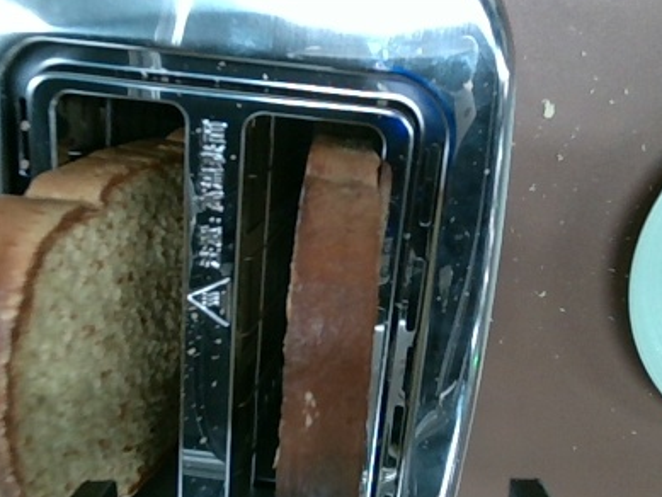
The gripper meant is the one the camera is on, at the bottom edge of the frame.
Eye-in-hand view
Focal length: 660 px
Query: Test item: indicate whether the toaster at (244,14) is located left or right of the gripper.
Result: left
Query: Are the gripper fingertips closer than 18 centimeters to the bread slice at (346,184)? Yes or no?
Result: yes
